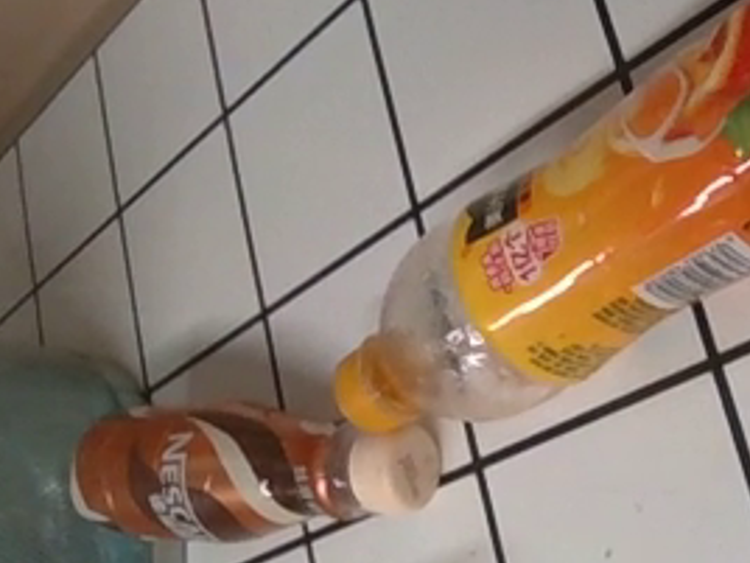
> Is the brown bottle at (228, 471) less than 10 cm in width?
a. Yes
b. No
a.
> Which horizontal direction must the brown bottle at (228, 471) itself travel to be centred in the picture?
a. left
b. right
b.
